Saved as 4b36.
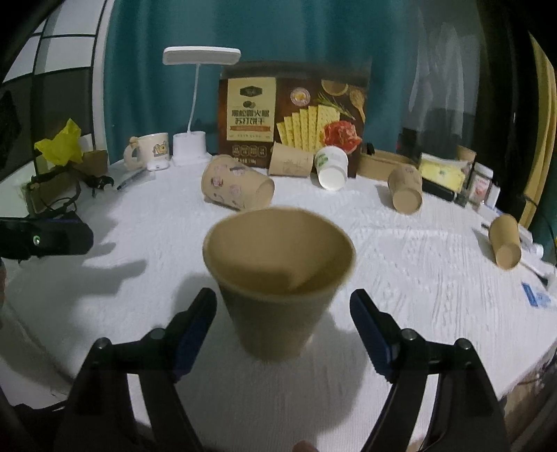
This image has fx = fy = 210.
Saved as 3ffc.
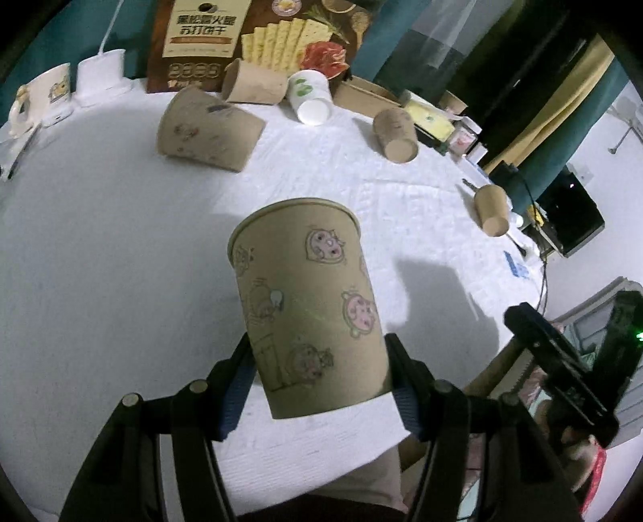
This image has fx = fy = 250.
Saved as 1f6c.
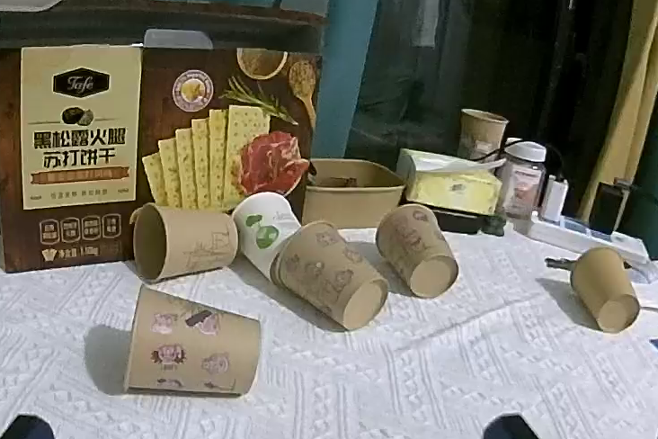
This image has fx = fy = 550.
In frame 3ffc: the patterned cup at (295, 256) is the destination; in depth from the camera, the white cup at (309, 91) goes closer
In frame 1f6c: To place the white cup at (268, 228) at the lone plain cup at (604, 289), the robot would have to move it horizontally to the right in the image.
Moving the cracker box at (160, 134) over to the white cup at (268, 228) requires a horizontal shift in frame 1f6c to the right.
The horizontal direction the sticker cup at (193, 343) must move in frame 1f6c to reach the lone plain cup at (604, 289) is right.
